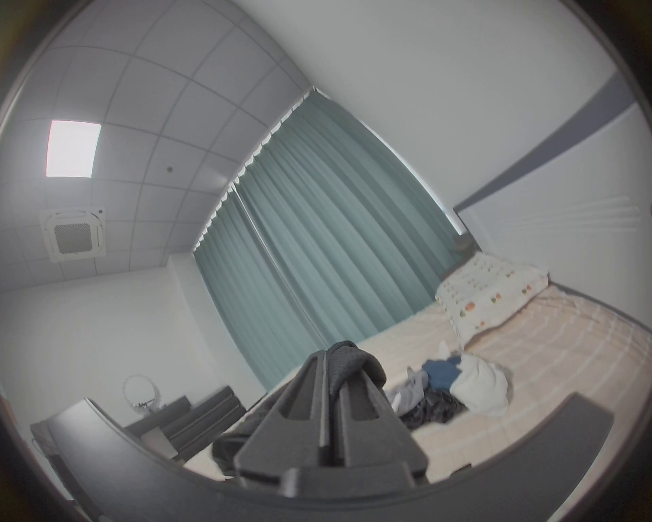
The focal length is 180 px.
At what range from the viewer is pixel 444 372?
40.9 centimetres

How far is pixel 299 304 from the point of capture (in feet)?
6.459

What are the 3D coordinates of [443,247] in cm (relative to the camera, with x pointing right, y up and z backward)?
(102.5, 11.8, -135.1)

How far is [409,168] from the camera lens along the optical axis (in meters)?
1.345

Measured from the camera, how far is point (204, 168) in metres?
1.756

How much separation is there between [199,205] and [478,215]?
308.3cm

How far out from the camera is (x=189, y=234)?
2.522m

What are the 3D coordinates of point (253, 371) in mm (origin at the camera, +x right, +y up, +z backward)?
(-1199, -1851, -2523)

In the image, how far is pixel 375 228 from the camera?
155.9 centimetres

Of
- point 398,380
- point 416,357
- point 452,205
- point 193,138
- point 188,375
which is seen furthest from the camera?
point 188,375

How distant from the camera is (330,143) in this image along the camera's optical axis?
1.629 metres

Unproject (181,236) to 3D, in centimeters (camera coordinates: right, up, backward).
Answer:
(-239.5, 40.7, -241.5)

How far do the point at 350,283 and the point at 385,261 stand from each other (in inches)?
15.86

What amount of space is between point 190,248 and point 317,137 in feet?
9.582

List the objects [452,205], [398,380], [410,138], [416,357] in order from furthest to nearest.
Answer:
[452,205]
[410,138]
[416,357]
[398,380]

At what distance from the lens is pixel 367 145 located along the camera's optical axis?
1.489 metres

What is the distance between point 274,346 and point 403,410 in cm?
221.1

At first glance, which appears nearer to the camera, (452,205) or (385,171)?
(452,205)

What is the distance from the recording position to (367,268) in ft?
5.328

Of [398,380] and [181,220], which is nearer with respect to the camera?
[398,380]

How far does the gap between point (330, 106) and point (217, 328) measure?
351.4 cm

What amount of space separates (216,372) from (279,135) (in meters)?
3.509

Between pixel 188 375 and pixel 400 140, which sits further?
pixel 188 375
